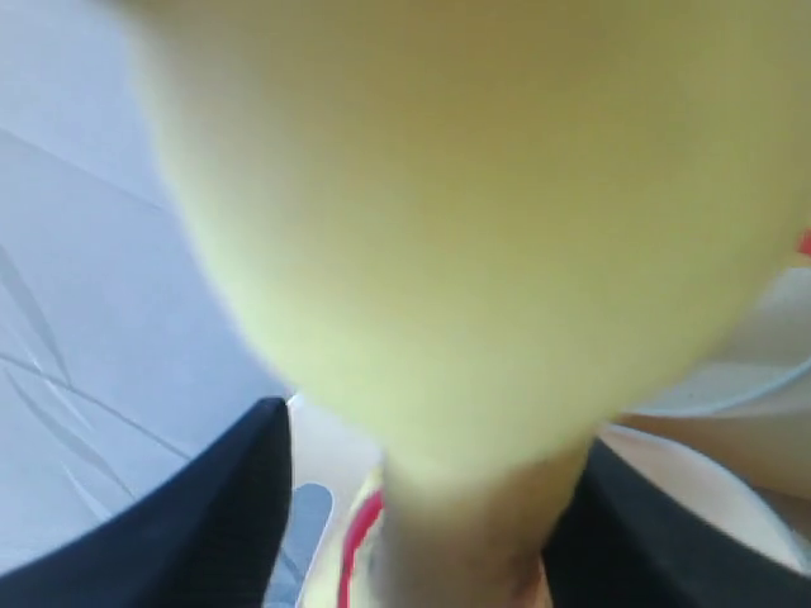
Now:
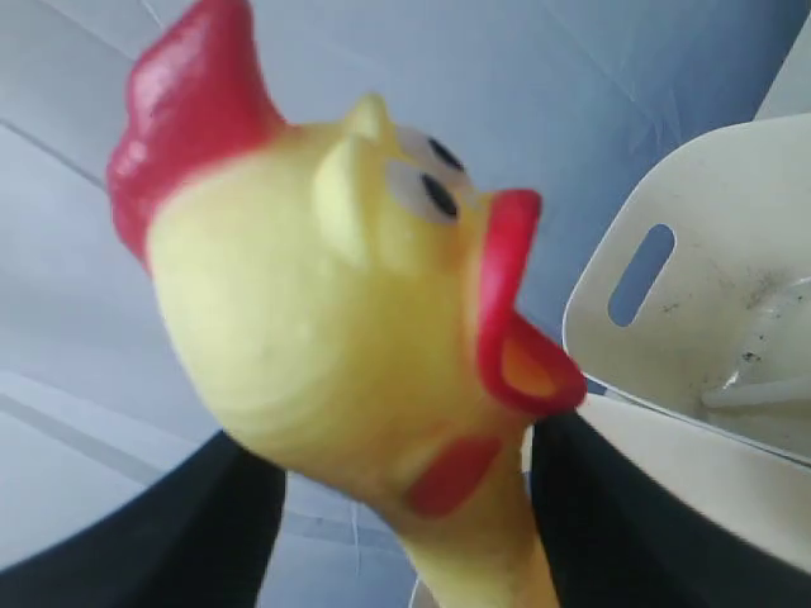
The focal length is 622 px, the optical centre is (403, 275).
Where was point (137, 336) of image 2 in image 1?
out of view
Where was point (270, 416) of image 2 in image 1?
moved
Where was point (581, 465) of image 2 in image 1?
on the gripper
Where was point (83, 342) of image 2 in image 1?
out of view
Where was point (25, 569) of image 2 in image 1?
on the gripper
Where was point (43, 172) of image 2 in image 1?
out of view
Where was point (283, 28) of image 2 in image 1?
out of view
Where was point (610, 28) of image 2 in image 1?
out of view
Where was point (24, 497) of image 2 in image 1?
out of view
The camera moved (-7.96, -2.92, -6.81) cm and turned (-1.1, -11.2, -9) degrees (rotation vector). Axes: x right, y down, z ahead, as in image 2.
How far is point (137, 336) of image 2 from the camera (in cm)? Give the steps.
In image 1: out of view, so can't triangulate
Depth by eye ≈ 48.6 cm
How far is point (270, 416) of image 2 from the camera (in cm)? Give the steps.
In image 1: it moved, so can't triangulate
Depth by eye ≈ 7.9 cm
